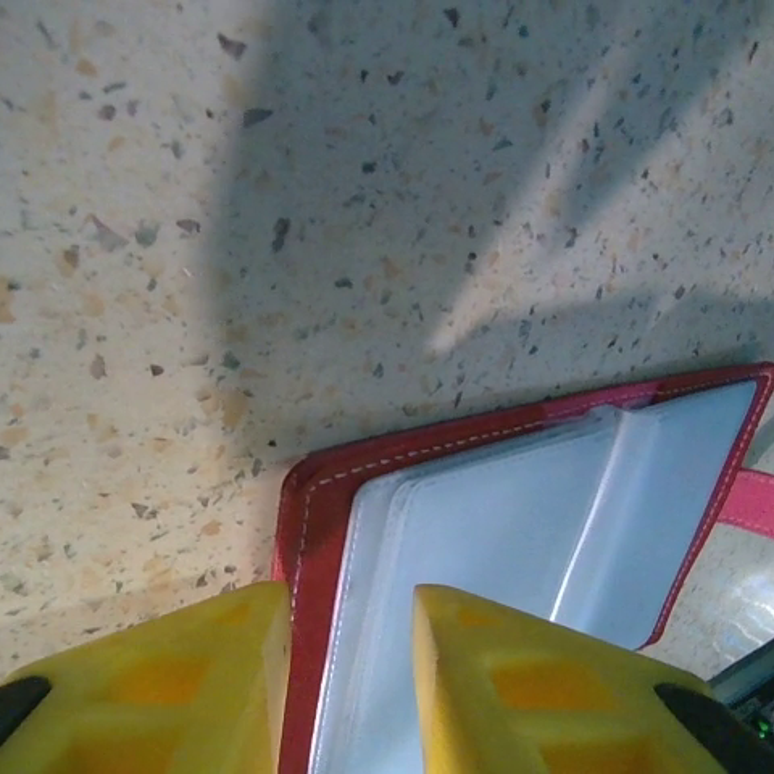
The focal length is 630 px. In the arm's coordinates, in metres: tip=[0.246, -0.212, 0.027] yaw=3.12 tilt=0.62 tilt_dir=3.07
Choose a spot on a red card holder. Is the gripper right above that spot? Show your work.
Red card holder: pixel (769, 507)
Going straight down, the gripper lands at: (314, 576)
Offset right in the picture ≈ 0.167 m
Offset up in the picture ≈ -0.058 m (measured parallel to the ground, though from here the point appears above the landing spot)
Picture right, in the arm's axes = (cos(yaw), sin(yaw)) = (cos(3.12), sin(3.12)) = (-1.000, 0.022)
Picture up, in the arm's axes = (-sin(yaw), cos(yaw)) = (-0.022, -1.000)
Move = offset right × picture right + offset up × picture up = 0.167 × (-1.000, 0.022) + (-0.058) × (-0.022, -1.000) = (-0.166, 0.062) m
Goal = tip + move = (0.246, -0.212) + (-0.166, 0.062) = (0.080, -0.150) m
Length of the move = √((-0.166)² + 0.062²) = 0.177 m
Lined up (within 0.02 m)? 0.177 ≥ 0.02, so no
